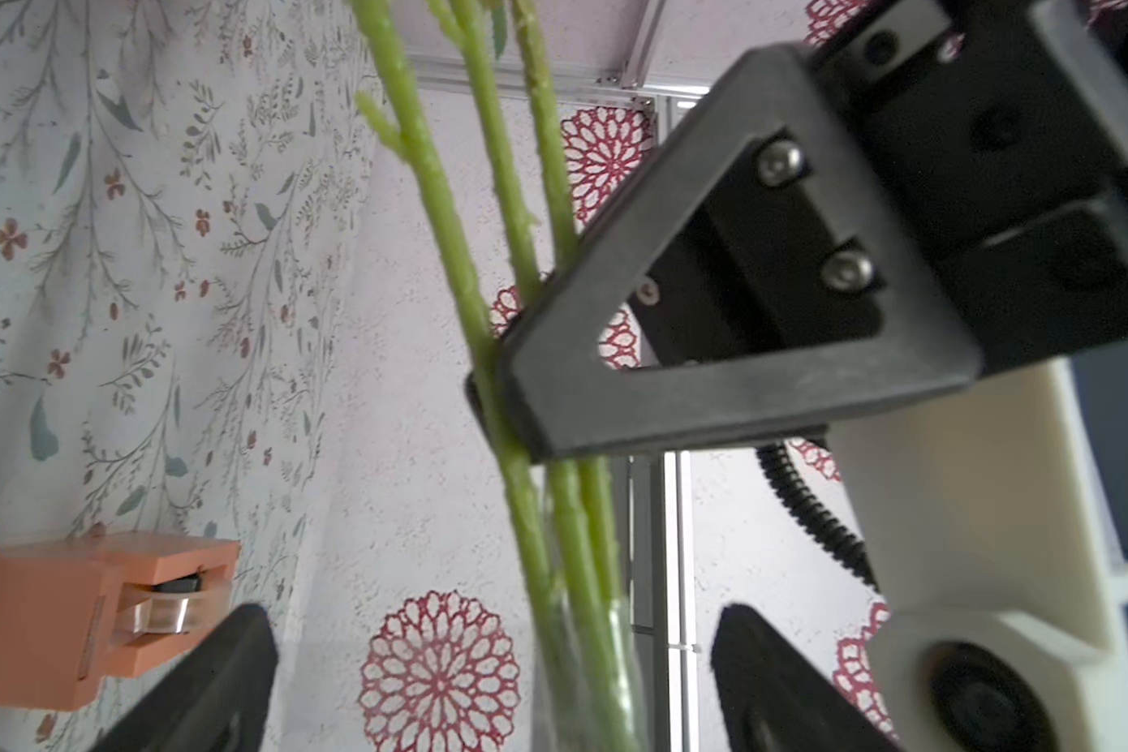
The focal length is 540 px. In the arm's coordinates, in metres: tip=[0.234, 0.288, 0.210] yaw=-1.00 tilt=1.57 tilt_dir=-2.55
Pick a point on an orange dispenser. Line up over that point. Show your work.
Orange dispenser: pixel (49, 618)
Where the gripper would land: (500, 637)
Offset right in the image ≈ -0.091 m
Offset up in the image ≈ -0.069 m, ignoring height (the point only appears above the landing spot because of the viewpoint)
Image right, in the arm's axes = (cos(yaw), sin(yaw)) = (cos(-1.00), sin(-1.00)) = (0.540, -0.841)
Image up, in the arm's axes = (-sin(yaw), cos(yaw)) = (0.841, 0.540)
Move = offset right · image right + offset up · image up = -0.091 · (0.540, -0.841) + (-0.069) · (0.841, 0.540) = (-0.107, 0.039) m
Goal = tip + move = (0.234, 0.288) + (-0.107, 0.039) = (0.127, 0.327) m
Length of the move = √((-0.107)² + 0.039²) = 0.114 m
Already lined up (within 0.02 m)? 0.114 ≥ 0.02, so no
